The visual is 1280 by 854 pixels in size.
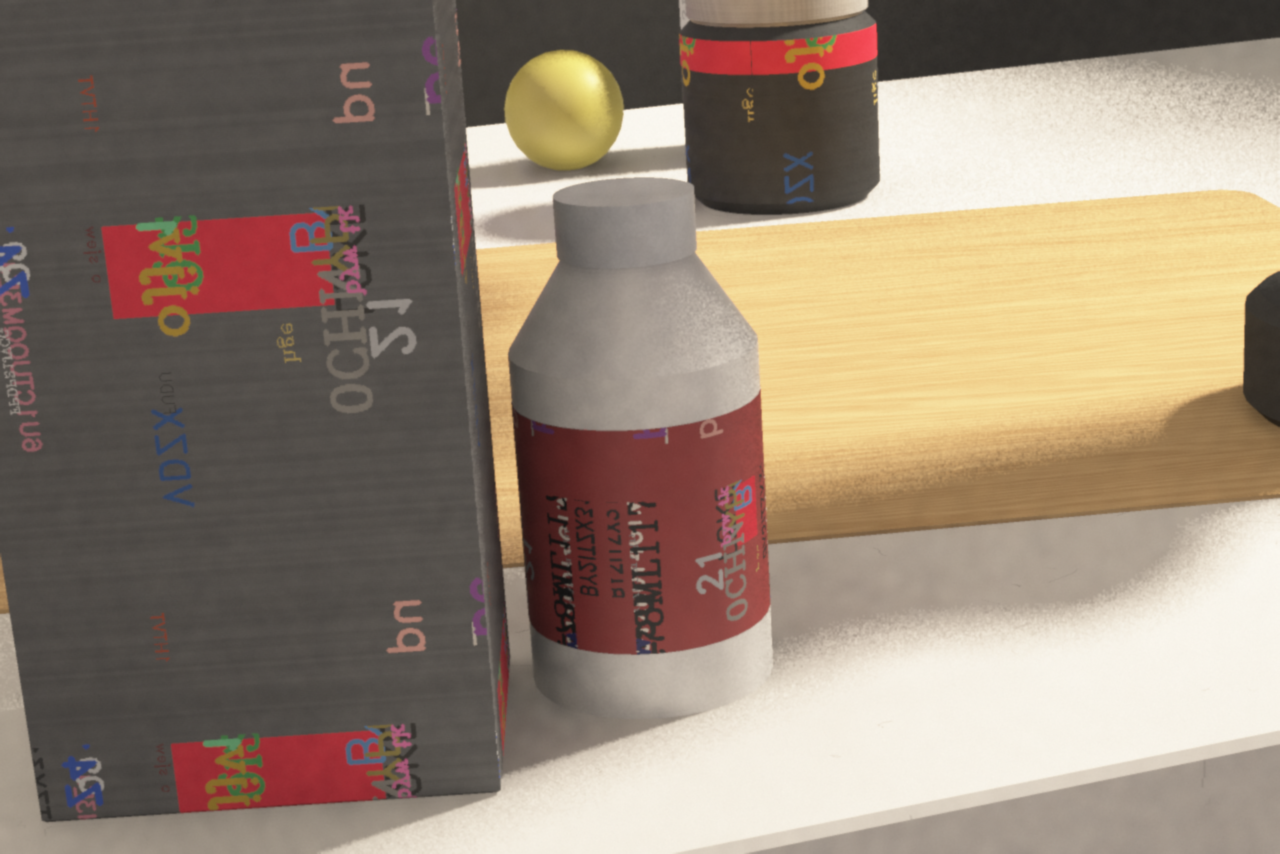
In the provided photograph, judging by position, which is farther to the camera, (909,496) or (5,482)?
(909,496)

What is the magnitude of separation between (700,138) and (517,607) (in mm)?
447

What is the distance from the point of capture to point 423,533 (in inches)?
17.19

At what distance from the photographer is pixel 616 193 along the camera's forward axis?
475 millimetres

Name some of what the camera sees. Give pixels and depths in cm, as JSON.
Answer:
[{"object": "jar", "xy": [780, 104], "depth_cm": 93.6}]

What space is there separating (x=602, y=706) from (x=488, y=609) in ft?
0.152

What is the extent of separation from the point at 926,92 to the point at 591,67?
0.252 metres

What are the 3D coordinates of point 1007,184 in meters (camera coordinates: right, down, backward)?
(0.161, -0.106, -0.988)

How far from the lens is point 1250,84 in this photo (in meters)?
1.195

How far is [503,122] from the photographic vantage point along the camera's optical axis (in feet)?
4.390

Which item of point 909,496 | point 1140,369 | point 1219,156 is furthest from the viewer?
point 1219,156

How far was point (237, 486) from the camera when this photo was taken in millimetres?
433

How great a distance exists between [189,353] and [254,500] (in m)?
0.031

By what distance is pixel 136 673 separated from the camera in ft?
1.456

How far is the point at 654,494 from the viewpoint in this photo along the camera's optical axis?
468 mm

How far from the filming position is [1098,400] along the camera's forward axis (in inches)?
26.64

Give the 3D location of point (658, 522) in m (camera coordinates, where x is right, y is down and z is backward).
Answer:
(0.004, 0.020, -0.470)

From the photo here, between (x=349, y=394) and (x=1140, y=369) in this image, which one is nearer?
(x=349, y=394)
